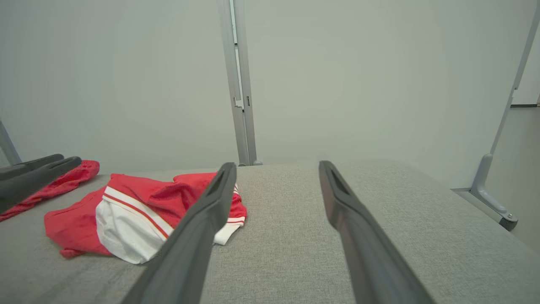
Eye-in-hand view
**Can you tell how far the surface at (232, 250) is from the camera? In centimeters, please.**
27.9 centimeters

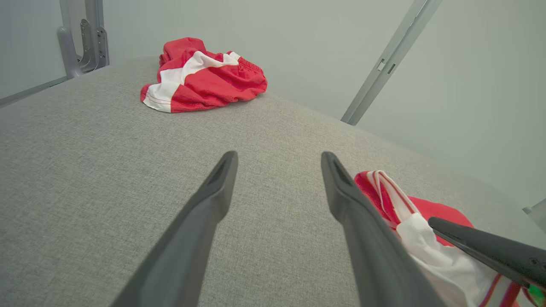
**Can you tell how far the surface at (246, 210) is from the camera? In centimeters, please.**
21.9 centimeters

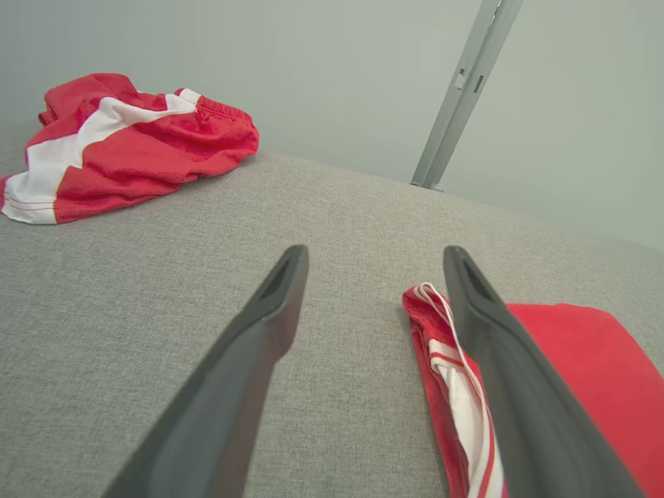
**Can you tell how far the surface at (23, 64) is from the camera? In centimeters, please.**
62.5 centimeters

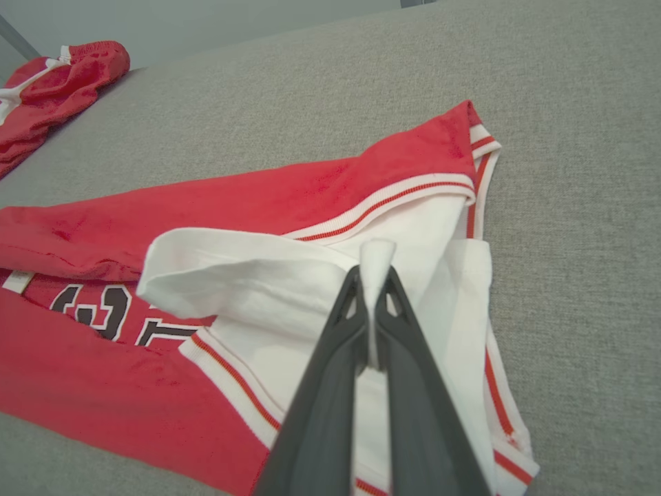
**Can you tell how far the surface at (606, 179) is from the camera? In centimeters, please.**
15.2 centimeters

